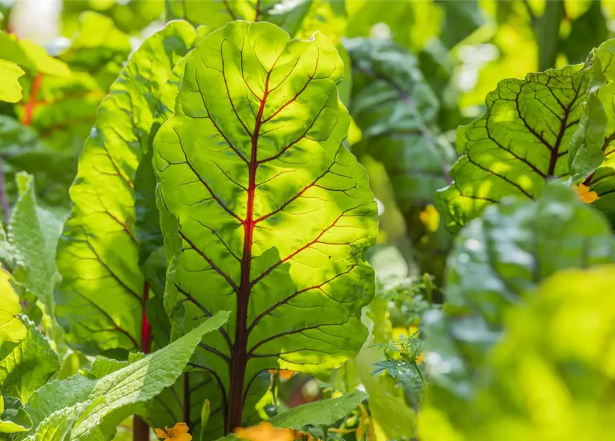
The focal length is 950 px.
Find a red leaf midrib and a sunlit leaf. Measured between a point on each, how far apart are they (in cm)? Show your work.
Red leaf midrib: at (244, 285), depth ≈ 60.5 cm
Sunlit leaf: at (111, 207), depth ≈ 65.3 cm
Gap in the image plane ≈ 10.7 cm
Depth gap = 65.3 - 60.5 = 4.8 cm
Total distance = √(gap in the image plane² + depth gap²) = √(10.7² + 4.8²) = 11.7 cm
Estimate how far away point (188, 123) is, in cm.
56.9
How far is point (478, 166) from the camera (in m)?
0.641
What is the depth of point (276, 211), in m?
0.588
